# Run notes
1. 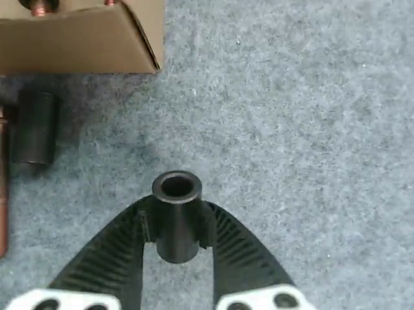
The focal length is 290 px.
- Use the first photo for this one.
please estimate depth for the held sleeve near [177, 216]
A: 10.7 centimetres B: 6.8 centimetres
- A
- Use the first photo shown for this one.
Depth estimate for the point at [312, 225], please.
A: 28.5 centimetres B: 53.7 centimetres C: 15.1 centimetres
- C
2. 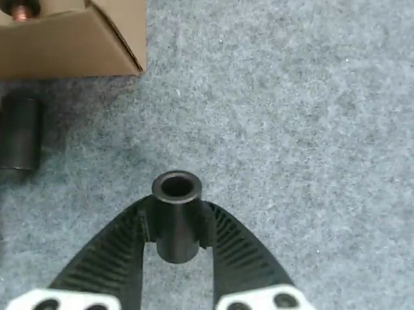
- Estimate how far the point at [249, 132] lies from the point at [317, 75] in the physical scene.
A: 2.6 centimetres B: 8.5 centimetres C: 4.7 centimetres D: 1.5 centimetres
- C
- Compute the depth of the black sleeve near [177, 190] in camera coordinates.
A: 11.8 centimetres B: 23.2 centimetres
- A
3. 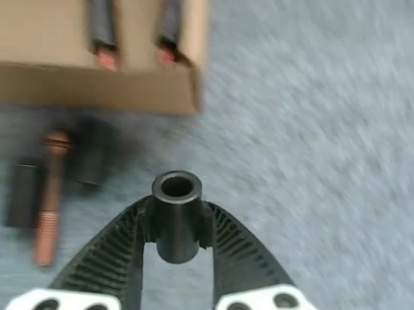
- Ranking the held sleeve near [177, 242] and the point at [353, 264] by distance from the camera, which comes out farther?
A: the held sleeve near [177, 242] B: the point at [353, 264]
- B
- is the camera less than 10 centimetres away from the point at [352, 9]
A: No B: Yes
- A
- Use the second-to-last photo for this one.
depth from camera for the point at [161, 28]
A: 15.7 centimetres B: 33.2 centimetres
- A
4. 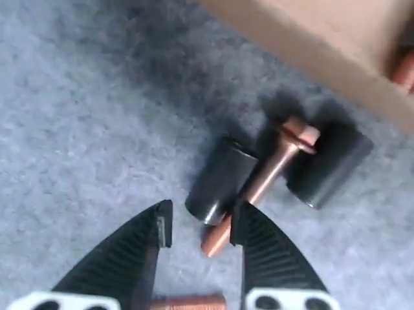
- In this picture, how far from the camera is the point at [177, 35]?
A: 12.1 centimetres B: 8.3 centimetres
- A
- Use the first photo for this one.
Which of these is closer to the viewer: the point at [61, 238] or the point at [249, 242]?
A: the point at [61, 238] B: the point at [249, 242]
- B
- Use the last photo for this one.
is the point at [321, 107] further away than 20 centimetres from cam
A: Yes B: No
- B
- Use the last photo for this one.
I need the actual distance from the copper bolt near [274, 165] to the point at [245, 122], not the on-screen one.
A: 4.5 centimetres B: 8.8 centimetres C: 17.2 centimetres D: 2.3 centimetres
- D
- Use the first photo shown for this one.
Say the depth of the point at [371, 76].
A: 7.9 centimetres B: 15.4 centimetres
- B
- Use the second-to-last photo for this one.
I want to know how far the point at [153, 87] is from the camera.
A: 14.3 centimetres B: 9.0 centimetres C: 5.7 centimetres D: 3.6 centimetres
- A
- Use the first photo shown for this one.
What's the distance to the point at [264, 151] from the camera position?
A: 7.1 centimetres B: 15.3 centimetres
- B
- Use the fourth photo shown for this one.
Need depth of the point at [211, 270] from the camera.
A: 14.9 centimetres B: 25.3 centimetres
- A
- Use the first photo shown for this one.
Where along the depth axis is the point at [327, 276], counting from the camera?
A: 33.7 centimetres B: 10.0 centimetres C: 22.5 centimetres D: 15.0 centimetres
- D
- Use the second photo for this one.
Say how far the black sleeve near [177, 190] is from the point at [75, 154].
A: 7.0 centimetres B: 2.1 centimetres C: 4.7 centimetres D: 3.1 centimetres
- A
